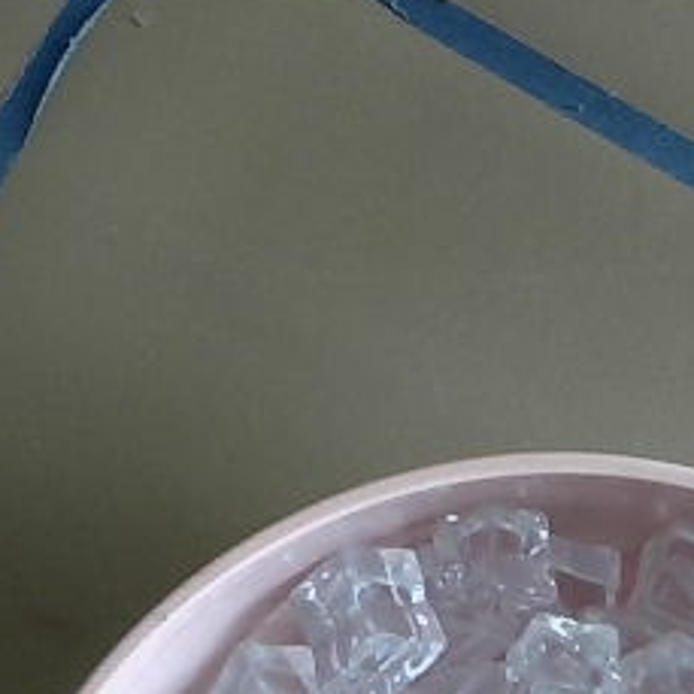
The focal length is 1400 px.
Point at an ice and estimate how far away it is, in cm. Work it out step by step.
Location: (365, 610)
Edges: (314, 645), (426, 600)
Size in pixels = √((426 - 314)² + (645 - 600)²) = 121 px
True size ≈ 2.4 cm
Depth = focal length · true size / size in pixels = 1400 · 2.4 / 121 = 27.8 cm
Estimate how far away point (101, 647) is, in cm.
33.7
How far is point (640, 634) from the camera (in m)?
0.282
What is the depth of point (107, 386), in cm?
33.8
